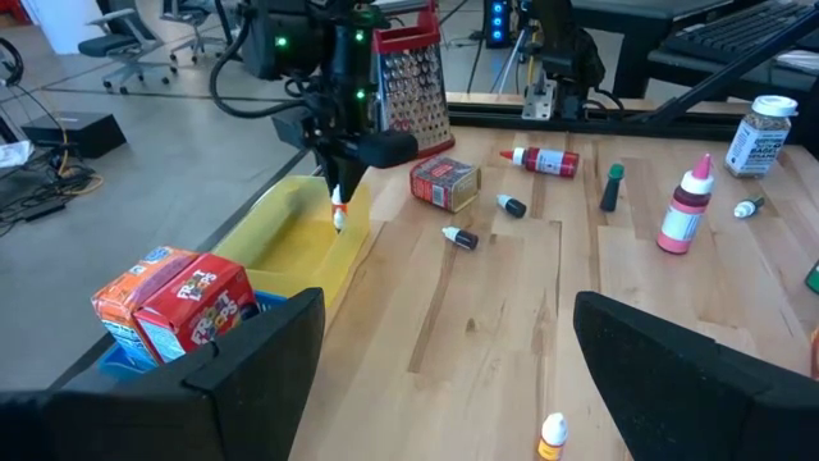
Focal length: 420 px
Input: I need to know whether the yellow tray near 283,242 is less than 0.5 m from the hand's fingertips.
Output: Yes.
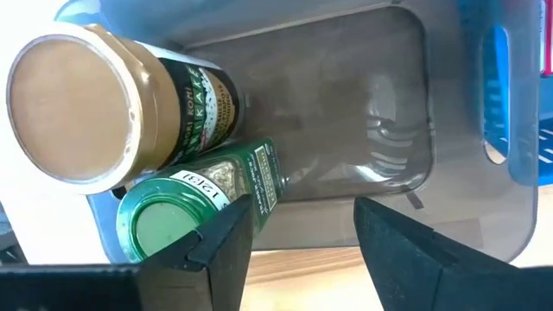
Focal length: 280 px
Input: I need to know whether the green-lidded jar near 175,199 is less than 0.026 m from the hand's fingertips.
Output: No.
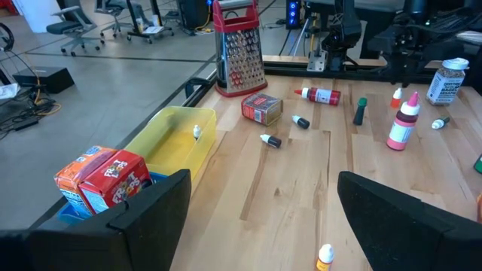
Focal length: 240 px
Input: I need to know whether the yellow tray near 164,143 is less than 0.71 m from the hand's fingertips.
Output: Yes.
